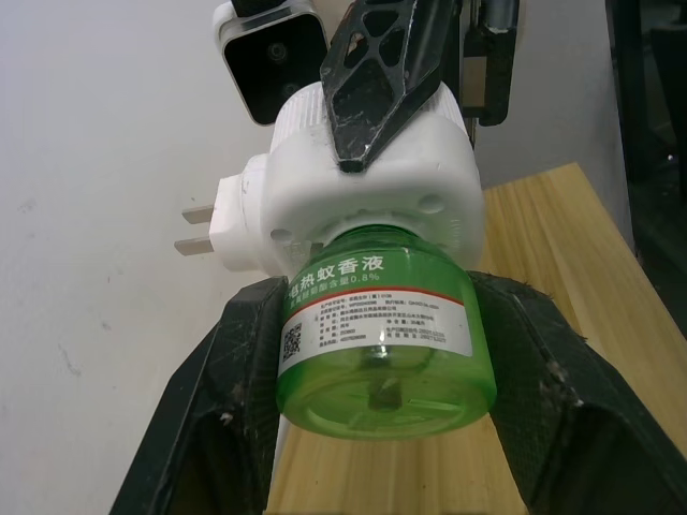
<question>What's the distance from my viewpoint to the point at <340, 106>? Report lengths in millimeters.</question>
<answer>85 mm.</answer>
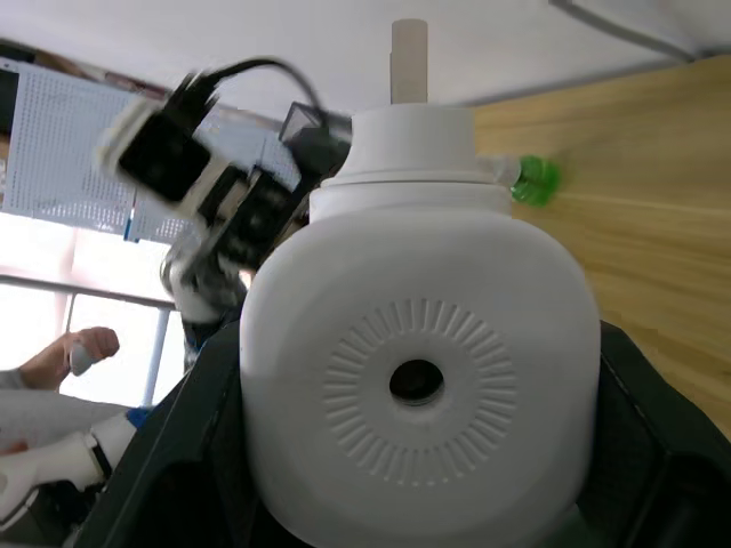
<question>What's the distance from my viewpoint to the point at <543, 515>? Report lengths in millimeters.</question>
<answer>70 mm.</answer>
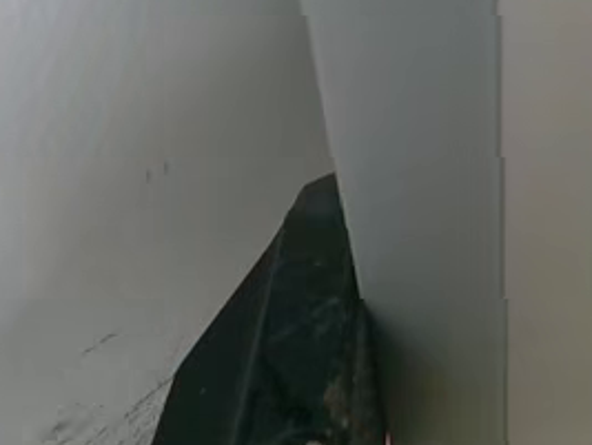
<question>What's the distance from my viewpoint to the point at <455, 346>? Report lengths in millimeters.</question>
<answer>66 mm.</answer>
